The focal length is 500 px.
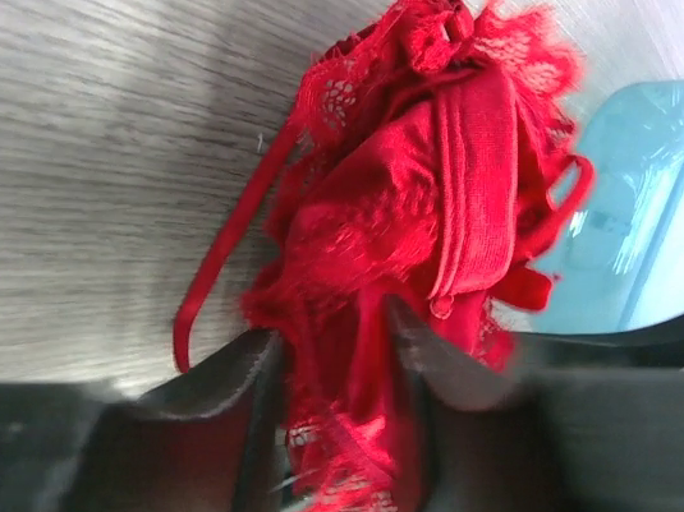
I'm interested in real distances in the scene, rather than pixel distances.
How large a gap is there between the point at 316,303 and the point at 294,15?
0.087 meters

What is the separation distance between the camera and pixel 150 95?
0.128 m

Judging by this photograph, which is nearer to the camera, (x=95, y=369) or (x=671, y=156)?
(x=95, y=369)

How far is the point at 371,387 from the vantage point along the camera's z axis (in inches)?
5.53

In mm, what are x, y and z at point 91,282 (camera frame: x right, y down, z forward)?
(-67, 7, 134)

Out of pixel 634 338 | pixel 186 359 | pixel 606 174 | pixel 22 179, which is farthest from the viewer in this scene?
pixel 606 174

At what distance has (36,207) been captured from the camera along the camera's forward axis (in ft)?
0.388

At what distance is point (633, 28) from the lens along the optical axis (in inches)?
13.74

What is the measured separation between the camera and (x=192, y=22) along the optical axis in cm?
12.9

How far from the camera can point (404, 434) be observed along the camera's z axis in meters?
0.094

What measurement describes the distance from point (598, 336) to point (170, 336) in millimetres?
198

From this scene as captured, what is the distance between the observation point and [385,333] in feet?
0.411

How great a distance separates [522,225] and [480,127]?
0.040 meters

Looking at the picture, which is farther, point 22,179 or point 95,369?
point 95,369

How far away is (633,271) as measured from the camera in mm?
303

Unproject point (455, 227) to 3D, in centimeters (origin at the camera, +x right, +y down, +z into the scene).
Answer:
(3.3, -0.8, 14.3)

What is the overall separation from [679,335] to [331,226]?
196mm

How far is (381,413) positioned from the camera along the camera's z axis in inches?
5.50

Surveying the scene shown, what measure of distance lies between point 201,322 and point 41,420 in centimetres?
13.6

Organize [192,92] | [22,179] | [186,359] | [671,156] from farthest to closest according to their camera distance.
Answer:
1. [671,156]
2. [186,359]
3. [192,92]
4. [22,179]

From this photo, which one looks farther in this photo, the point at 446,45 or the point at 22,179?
the point at 446,45

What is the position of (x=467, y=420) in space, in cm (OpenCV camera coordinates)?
(1.3, 1.6, 5.0)

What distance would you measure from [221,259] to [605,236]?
0.874 ft
